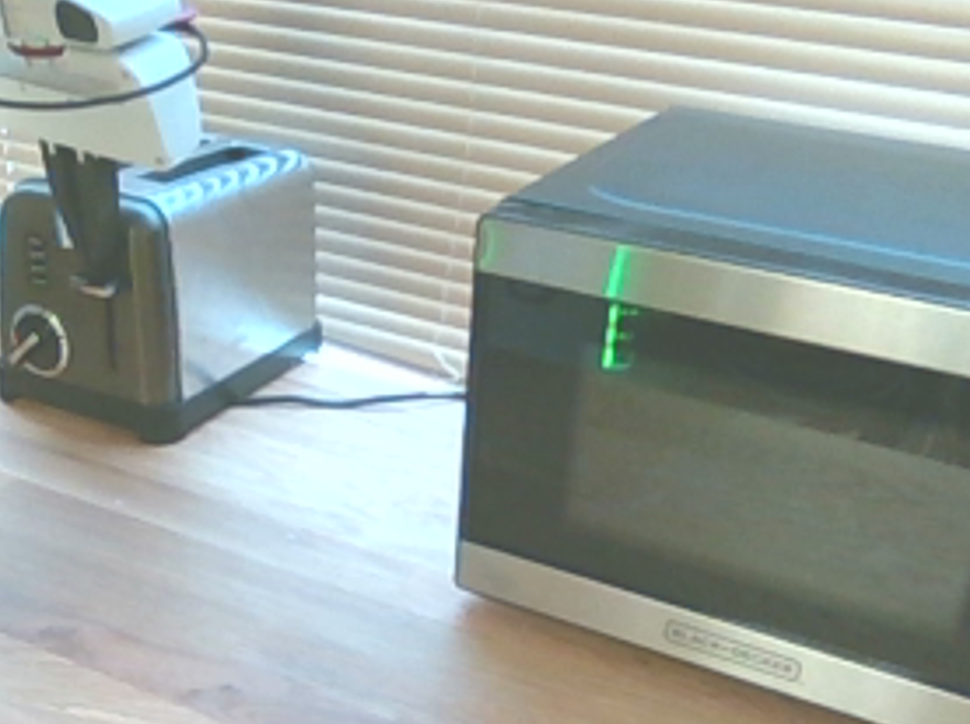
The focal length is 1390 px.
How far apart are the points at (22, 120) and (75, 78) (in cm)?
7.0
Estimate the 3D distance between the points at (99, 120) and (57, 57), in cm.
4.4
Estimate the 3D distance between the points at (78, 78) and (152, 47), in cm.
6.6
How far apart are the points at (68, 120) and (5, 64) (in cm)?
6.1
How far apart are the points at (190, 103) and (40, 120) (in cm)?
12.1
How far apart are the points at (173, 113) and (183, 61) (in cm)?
3.2
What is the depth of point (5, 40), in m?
0.880
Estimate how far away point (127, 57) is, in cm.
80.6
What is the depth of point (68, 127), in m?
0.886
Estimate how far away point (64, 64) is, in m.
0.859
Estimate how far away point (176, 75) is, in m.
0.825
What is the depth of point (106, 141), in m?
0.869
